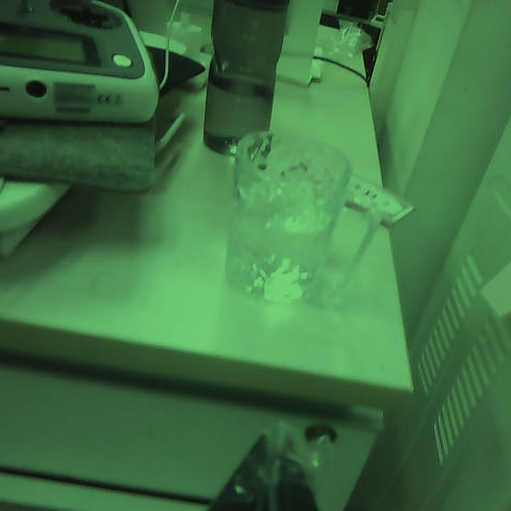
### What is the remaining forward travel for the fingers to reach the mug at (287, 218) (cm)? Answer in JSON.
{"estimate_cm": 22.0}

